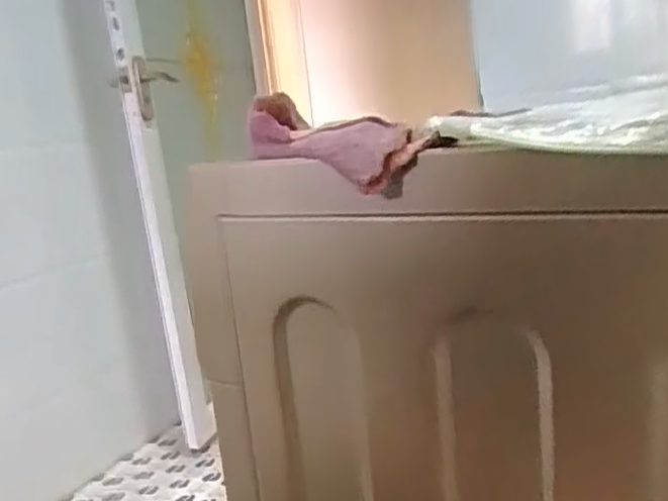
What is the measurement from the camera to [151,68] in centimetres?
160.4

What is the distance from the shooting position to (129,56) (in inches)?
62.01

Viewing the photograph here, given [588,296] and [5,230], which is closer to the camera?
[588,296]

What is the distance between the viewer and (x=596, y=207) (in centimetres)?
28.1

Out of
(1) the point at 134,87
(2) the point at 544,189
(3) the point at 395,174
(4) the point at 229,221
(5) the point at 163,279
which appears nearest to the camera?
(2) the point at 544,189

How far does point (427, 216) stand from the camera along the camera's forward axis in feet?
1.036

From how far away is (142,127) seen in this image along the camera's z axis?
60.81 inches

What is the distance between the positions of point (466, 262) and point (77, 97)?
158.5 centimetres

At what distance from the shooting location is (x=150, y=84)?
164.6cm

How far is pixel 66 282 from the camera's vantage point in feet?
4.939

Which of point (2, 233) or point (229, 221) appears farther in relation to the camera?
point (2, 233)

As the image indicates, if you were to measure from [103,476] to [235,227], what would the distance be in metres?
1.538

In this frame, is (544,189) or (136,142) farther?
(136,142)

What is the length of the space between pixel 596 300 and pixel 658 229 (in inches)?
1.89

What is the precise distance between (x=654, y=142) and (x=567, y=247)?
5.8 cm

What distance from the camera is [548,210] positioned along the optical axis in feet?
0.941

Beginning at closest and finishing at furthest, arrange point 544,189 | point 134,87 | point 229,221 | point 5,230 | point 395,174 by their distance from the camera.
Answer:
point 544,189 < point 395,174 < point 229,221 < point 5,230 < point 134,87

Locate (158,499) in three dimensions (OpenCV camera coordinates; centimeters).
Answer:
(-41.4, 58.7, 156.2)

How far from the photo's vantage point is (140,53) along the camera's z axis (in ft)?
5.045

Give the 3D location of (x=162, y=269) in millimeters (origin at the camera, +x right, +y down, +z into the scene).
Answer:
(-528, 57, 2040)

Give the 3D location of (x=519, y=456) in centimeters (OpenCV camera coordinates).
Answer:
(12.4, 13.7, 44.2)

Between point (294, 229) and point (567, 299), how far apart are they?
14.9 centimetres

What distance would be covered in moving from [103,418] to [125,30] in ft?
3.234
